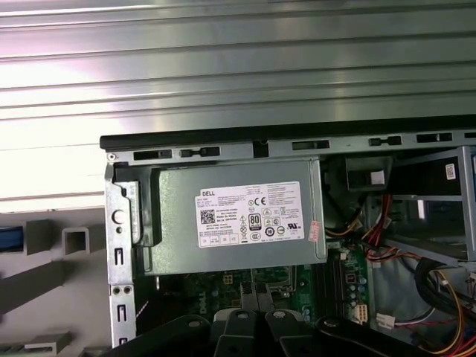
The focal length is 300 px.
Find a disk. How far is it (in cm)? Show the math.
Position in the image: (9, 239)
Endpoints: (11, 227), (11, 251)
Apparent size = 251 - 227 = 24 px
Real size ≈ 2.6 cm
Depth = focal length · real size / apparent size = 300 · 2.6 / 24 = 32.5 cm
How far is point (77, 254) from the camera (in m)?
0.36
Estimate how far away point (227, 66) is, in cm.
38.3
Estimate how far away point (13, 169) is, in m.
0.37
